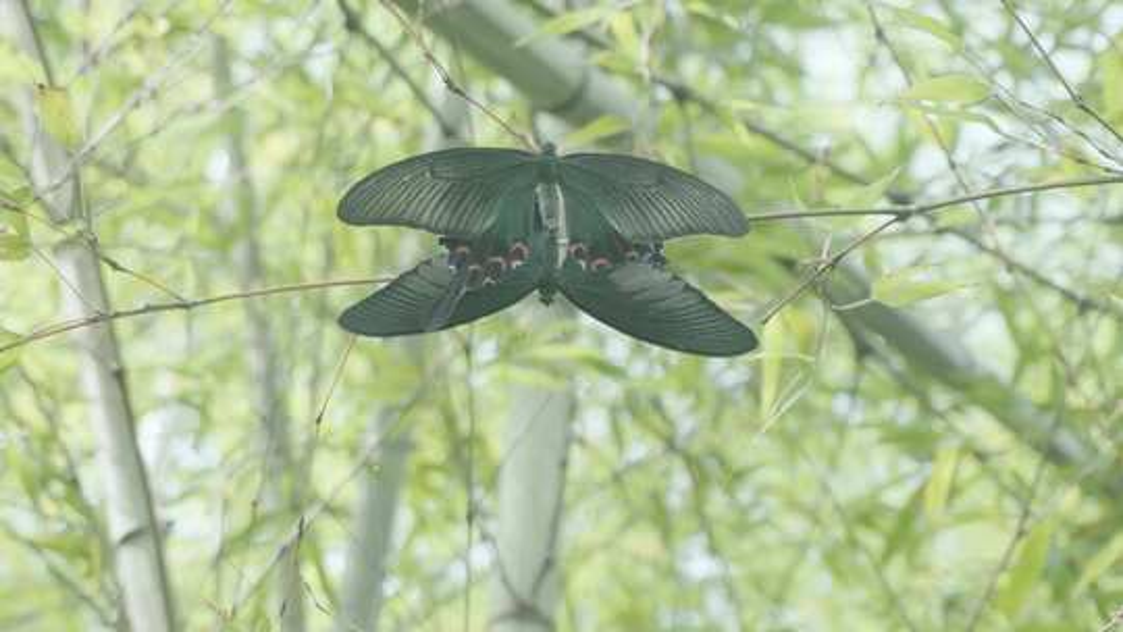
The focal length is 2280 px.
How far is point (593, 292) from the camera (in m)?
0.534
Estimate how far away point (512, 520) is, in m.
0.945
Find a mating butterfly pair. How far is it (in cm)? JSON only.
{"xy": [547, 242], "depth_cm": 53.7}
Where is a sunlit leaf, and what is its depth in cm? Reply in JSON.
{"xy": [911, 287], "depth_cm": 64.8}
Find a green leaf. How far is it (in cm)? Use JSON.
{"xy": [772, 362], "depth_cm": 75.2}
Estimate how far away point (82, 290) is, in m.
0.783
